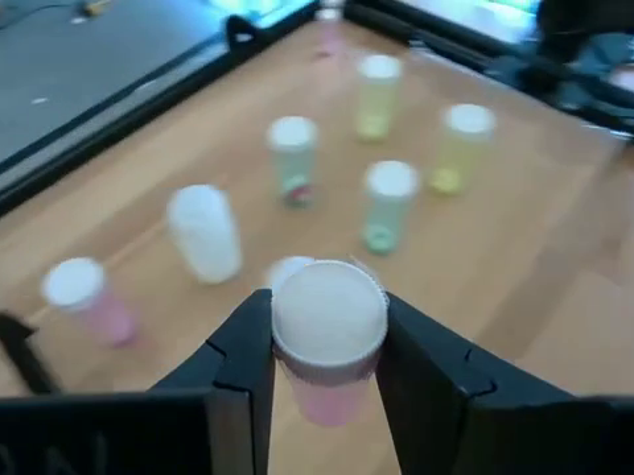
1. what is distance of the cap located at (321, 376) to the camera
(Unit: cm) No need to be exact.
9
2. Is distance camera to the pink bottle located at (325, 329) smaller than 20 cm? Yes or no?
Yes
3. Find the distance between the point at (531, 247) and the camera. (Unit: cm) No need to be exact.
29
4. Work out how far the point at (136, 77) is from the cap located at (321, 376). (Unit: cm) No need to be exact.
224
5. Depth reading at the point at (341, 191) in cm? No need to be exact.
31
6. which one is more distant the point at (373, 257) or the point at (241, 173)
point at (241, 173)
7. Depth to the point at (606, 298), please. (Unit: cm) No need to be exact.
43
